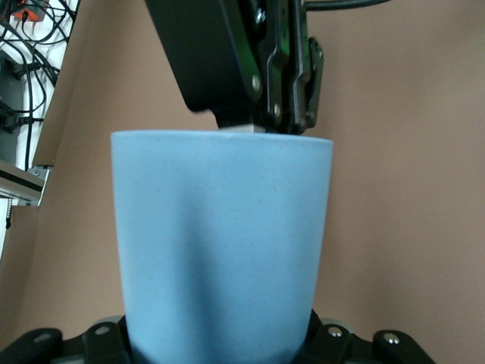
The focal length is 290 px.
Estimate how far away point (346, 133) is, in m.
0.504
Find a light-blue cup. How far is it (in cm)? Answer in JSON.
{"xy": [220, 210], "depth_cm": 9.4}
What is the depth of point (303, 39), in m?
0.150
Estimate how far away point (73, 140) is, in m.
0.536
